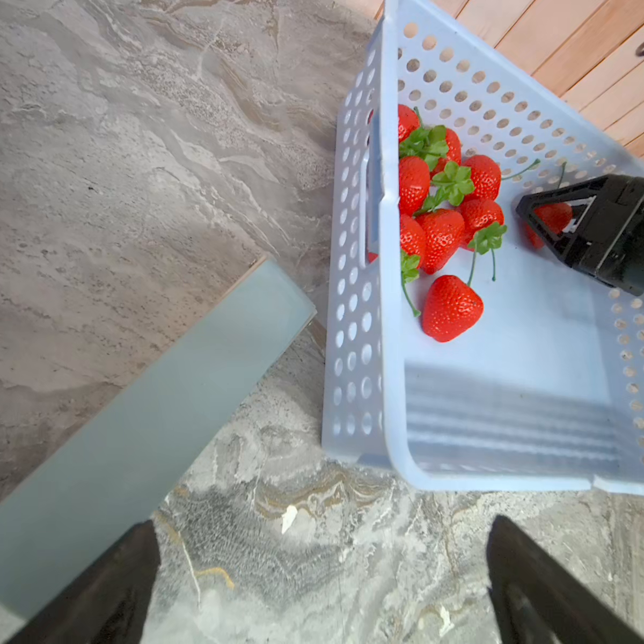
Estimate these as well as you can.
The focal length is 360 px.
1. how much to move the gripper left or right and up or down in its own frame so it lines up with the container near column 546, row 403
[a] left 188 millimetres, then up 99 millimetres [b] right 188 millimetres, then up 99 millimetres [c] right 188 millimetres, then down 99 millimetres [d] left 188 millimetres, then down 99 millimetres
[c]
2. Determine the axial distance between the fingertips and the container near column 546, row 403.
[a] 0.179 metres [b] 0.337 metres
[a]
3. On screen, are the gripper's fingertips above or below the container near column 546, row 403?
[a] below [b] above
[a]
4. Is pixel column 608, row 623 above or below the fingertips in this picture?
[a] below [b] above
[a]
